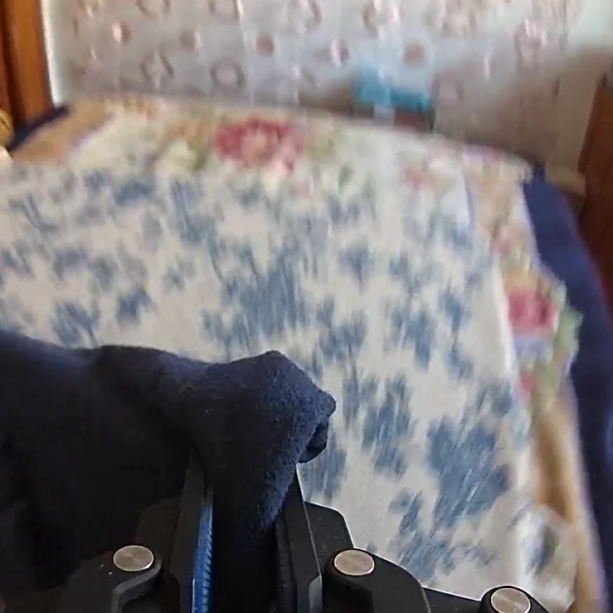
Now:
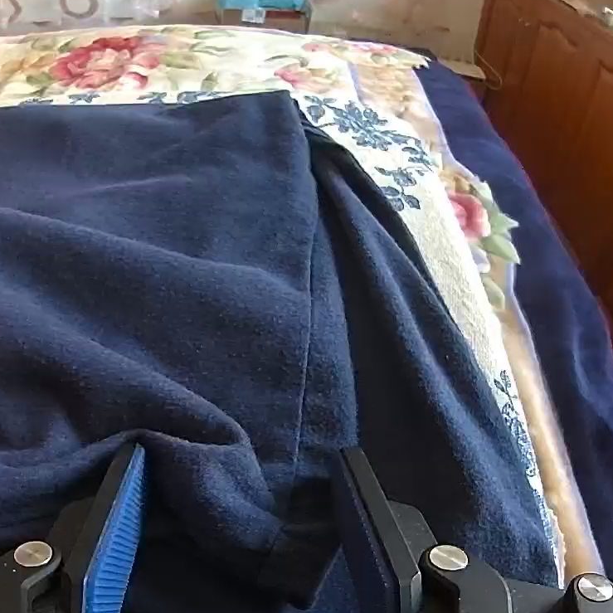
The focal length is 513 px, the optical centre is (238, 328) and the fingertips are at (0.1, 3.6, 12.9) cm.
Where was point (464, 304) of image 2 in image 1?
[499, 374]
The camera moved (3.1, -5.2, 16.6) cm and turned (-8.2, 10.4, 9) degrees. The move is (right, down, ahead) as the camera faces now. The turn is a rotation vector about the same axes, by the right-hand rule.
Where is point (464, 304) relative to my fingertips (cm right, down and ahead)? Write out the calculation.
Same point in image 1: (499, 374)
Lens distortion: too large to triangulate
Estimated depth: about 17.0 cm
Right of the camera: about 8.1 cm
Down from the camera: about -0.9 cm
Offset = (right, down, depth) - fingertips = (8.1, -0.9, 17.0) - (0.1, 3.6, 12.9) = (8.0, -4.5, 4.1) cm
Would closing now pinch that exact spot? no
